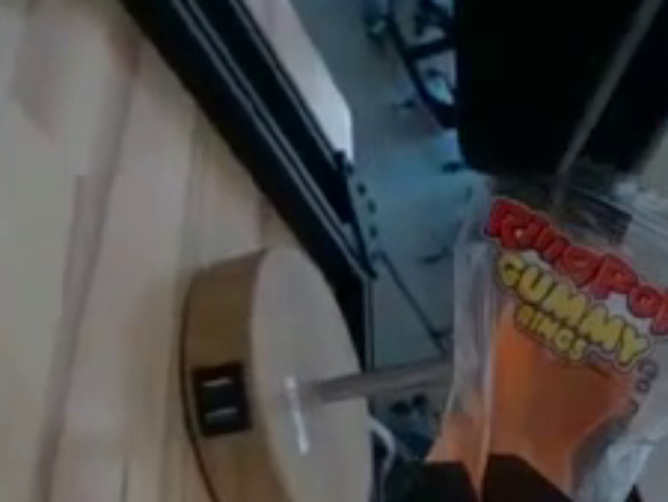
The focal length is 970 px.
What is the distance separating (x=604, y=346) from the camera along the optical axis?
12.0 centimetres

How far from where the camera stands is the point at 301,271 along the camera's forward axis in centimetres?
46.3

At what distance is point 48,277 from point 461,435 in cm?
23.9

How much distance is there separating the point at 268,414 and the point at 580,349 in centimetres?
27.6

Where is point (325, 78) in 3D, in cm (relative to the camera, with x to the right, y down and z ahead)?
(-0.6, -11.9, 68.8)

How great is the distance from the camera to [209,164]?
18.62 inches

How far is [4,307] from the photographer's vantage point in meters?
0.30

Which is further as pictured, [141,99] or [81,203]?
[141,99]

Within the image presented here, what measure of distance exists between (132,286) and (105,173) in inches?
1.75

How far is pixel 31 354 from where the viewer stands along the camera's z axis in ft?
1.00

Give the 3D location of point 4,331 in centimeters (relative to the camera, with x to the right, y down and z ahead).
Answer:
(-10.0, 2.5, 29.5)

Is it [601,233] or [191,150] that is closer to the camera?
[601,233]

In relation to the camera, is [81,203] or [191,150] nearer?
[81,203]

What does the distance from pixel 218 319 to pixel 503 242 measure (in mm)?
284

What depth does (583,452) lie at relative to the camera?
0.12 metres

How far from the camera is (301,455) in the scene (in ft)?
1.32

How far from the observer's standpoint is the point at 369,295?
0.60m

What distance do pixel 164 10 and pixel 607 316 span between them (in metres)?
0.35

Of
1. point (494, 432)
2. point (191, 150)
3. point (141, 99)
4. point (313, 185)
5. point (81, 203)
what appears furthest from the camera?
point (313, 185)

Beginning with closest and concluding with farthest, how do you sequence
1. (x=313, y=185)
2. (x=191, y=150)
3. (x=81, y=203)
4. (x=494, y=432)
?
1. (x=494, y=432)
2. (x=81, y=203)
3. (x=191, y=150)
4. (x=313, y=185)

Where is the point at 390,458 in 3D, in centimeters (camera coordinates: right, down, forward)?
(3.3, 12.2, 55.5)

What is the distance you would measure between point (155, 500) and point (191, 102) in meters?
0.20

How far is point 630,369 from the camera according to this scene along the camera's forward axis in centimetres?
11.9
